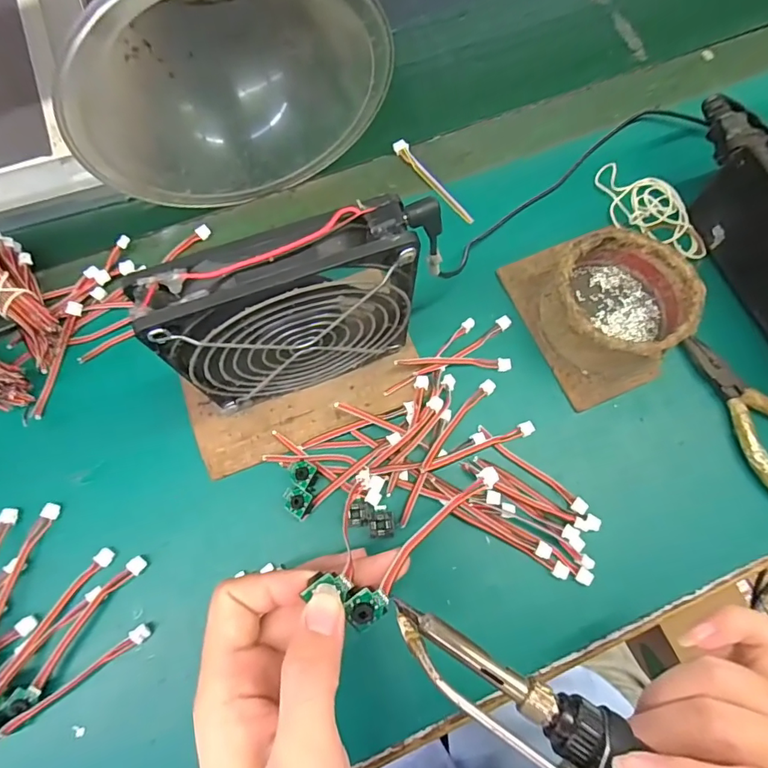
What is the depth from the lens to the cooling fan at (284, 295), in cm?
24.6
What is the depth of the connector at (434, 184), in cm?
35.3
